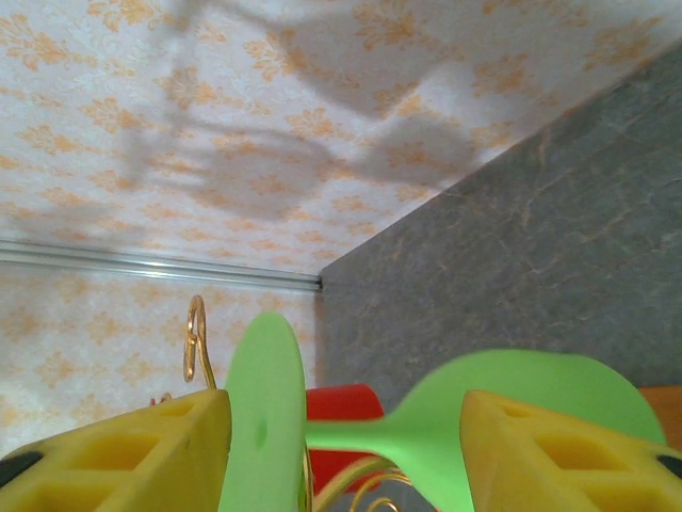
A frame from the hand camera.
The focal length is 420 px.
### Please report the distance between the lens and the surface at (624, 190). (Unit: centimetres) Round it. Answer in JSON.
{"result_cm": 36}

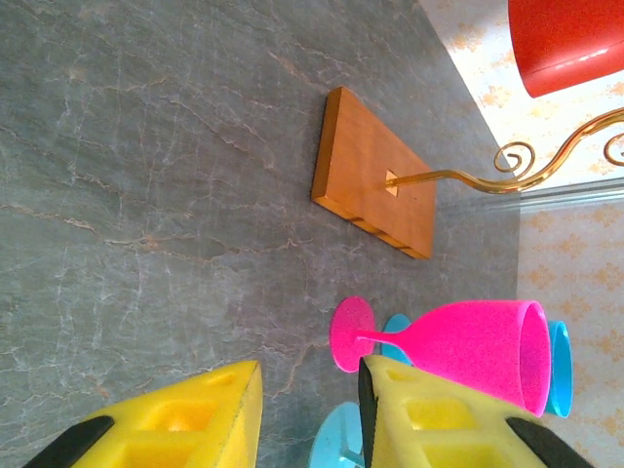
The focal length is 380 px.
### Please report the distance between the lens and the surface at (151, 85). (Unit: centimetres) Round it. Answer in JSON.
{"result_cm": 25}

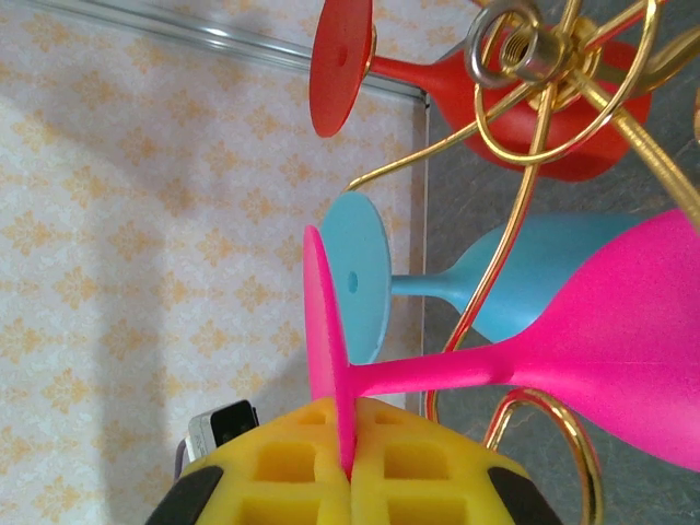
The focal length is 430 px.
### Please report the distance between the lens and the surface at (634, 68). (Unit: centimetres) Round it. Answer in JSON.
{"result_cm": 9}

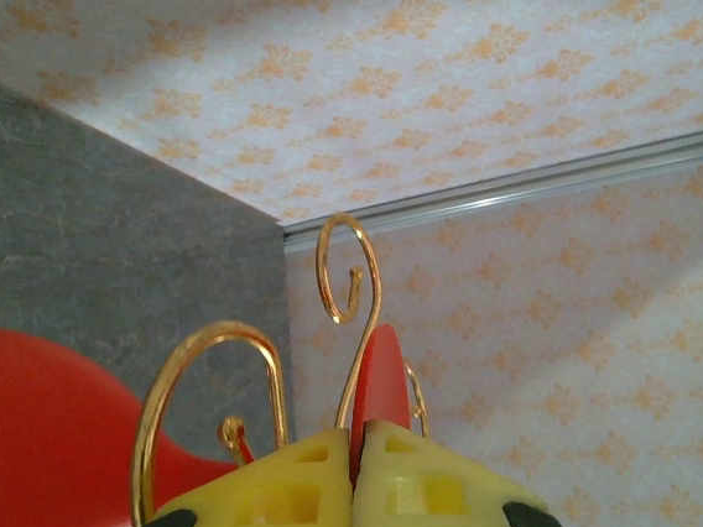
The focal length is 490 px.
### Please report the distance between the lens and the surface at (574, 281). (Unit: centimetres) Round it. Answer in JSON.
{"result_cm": 73}

